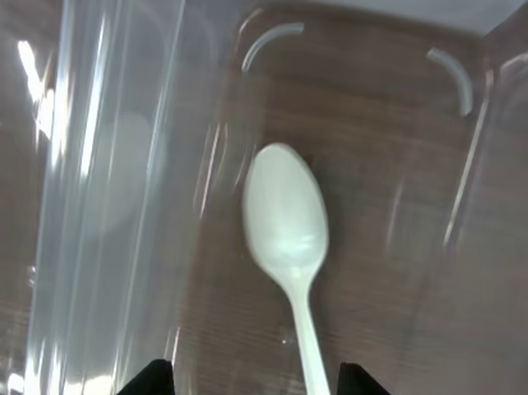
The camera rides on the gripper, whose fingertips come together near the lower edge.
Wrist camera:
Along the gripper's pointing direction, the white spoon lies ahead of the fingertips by 10 centimetres.
